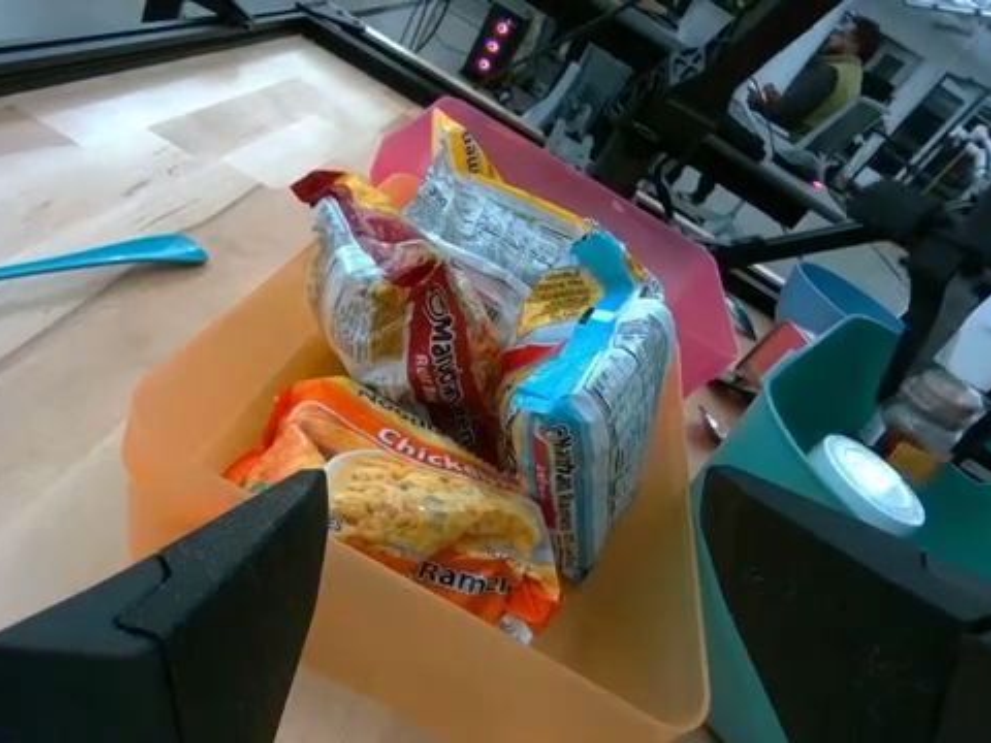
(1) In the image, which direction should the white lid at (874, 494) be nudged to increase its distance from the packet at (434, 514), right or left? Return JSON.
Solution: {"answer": "right"}
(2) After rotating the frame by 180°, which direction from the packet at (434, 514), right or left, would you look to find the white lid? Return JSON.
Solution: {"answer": "left"}
